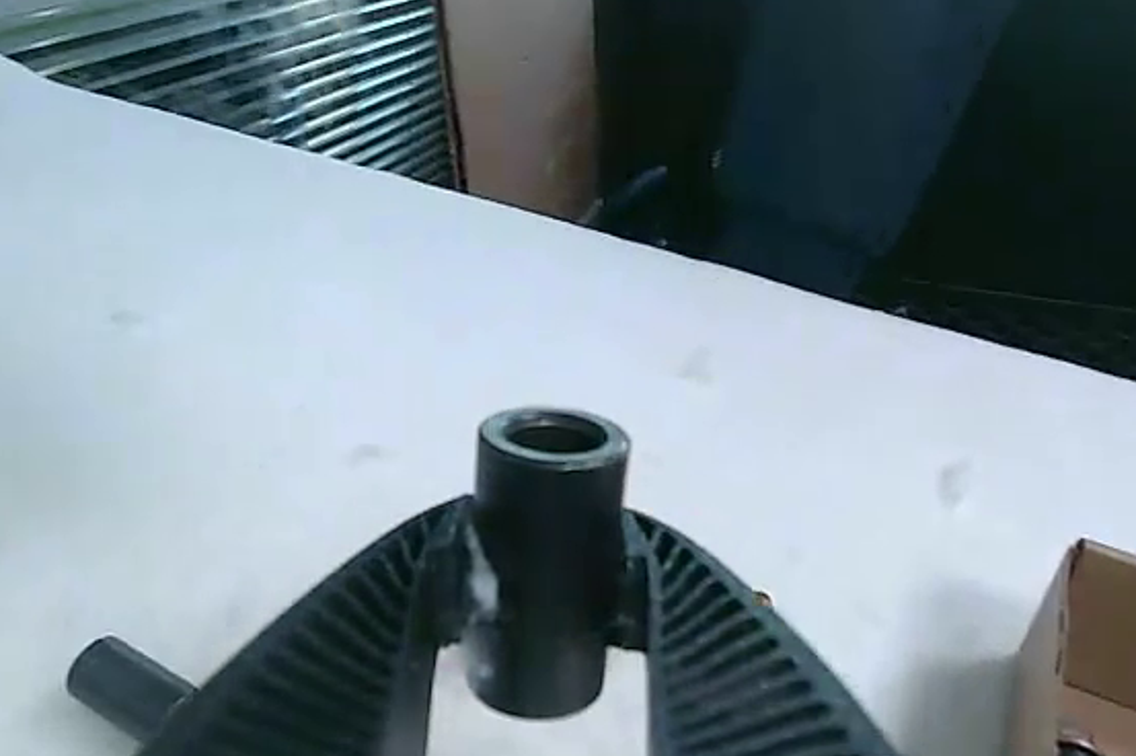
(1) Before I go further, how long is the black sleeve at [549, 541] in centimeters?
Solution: Best guess, 4.1 centimetres.
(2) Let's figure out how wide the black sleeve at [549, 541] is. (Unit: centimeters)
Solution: That'd be about 2.0 centimetres.
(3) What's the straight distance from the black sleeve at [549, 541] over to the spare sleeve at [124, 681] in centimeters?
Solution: That's roughly 17.3 centimetres.
